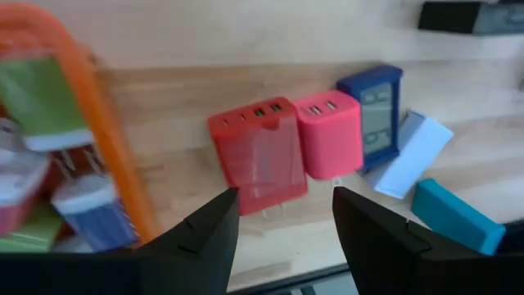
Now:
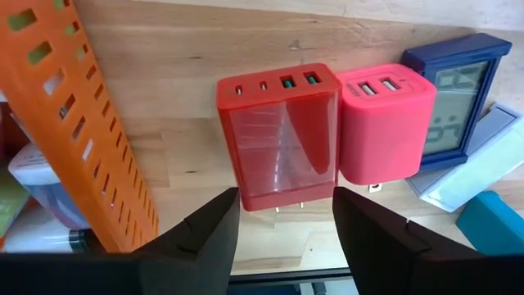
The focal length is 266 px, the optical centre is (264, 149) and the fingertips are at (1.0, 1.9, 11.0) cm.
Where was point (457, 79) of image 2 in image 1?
[376, 96]
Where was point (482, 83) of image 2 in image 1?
[394, 97]
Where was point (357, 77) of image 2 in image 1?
[307, 103]
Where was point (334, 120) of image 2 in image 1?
[296, 135]
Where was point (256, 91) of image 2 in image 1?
[238, 121]
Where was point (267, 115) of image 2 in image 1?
[248, 137]
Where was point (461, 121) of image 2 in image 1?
[388, 125]
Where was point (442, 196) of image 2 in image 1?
[391, 186]
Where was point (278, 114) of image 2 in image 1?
[255, 136]
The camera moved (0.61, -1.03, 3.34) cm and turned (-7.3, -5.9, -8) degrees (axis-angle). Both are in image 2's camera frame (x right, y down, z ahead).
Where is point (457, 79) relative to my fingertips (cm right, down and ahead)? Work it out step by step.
Match in image 1: (376, 96)
Lens distortion: small
Corrected for the turn = (376, 96) rotated by (7.3, 5.9, 8) degrees = (423, 76)
Shift in x = 423 - 457 = -34 px
Pixels from centre = 423 - 264 = 159 px
Depth = (focal length × move right - pixels from centre × move ahead) / shift = (266 × 0.61 - 159 × 3.34) / (-34) = (162.26 - 531.06) / (-34) = -368.8 / (-34) = 10.8 cm
Right of the camera = (x - centre x) × depth / focal length = (457 - 264) × 10.8 / 266 = 7.8 cm
Down from the camera = (y - centre y) × depth / focal length = (79 - 149) × 10.8 / 266 = -2.8 cm
Offset = (right, down, depth) - fingertips = (7.8, -2.8, 10.8) - (1.0, 1.9, 11.0) = (6.8, -4.7, -0.2) cm
Would the fingertips close on that exact spot? no
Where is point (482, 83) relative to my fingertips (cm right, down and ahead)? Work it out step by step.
Match in image 1: (394, 97)
Lens distortion: small
Corrected for the turn = (394, 97) rotated by (7.3, 5.9, 8) degrees = (444, 79)
Shift in x = 444 - 482 = -38 px
Pixels from centre = 444 - 264 = 180 px
Depth = (focal length × move right - pixels from centre × move ahead) / shift = (266 × 0.61 - 180 × 3.34) / (-38) = (162.26 - 601.2) / (-38) = -438.94 / (-38) = 11.6 cm
Right of the camera ≈ 9.7 cm
Down from the camera ≈ -3.0 cm
Offset = (right, down, depth) - fingertips = (9.7, -3.0, 11.6) - (1.0, 1.9, 11.0) = (8.7, -4.9, 0.6) cm
Would the fingertips close on that exact spot? no
